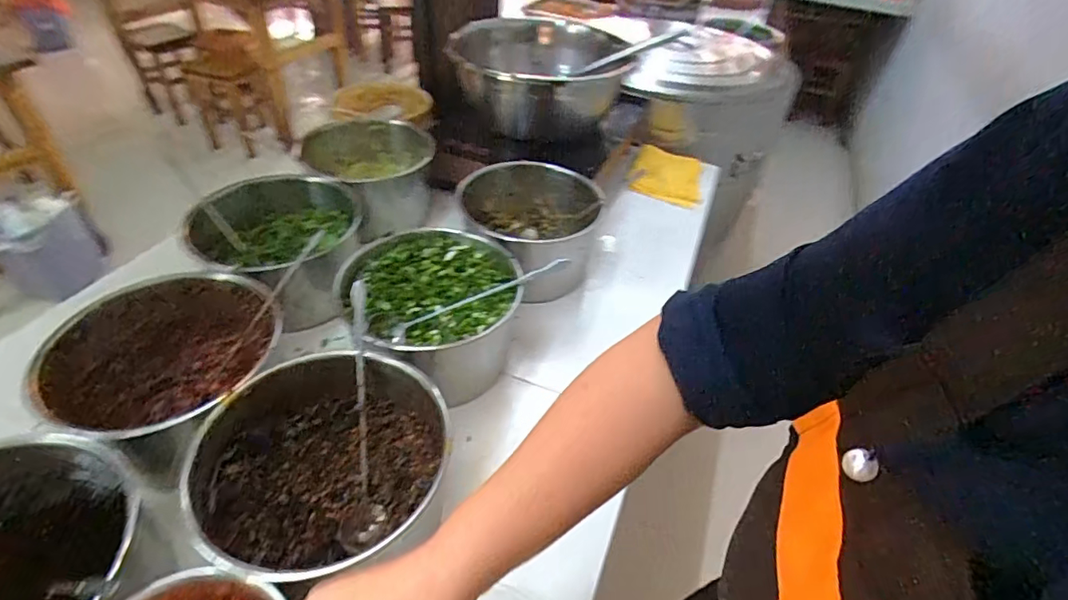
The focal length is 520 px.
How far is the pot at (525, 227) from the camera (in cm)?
81.5
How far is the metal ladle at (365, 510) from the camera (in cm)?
53.0
